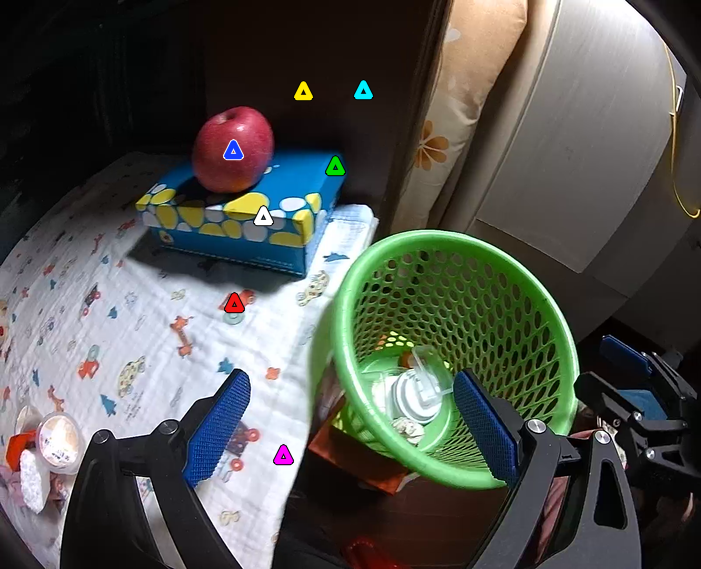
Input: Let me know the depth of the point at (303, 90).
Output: 10.1 inches
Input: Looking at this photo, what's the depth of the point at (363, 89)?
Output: 9.6 inches
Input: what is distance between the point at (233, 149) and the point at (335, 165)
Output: 5.0 inches
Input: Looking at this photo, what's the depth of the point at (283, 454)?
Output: 7.3 inches
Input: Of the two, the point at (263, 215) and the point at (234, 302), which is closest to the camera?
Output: The point at (263, 215)
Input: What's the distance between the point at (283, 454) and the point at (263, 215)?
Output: 7.9 inches
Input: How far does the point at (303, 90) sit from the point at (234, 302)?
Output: 10.5 inches
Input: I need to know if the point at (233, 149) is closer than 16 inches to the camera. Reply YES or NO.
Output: YES
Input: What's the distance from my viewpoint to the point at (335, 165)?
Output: 11.3 inches
